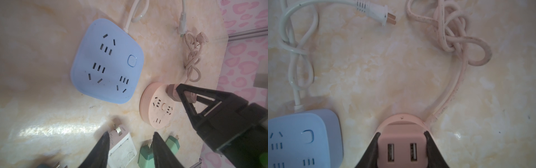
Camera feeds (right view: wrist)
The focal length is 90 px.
Question: depth from camera for the pink plug at pixel column 401, row 146
A rough figure will do.
Answer: 78 mm

Question: Given 70 mm, is the surface at column 451, row 150 nearer the camera than that? Yes or no?
Answer: No

Question: How far is the surface at column 377, row 69 from where the picture was taken? A rough figure will do.
Answer: 155 mm

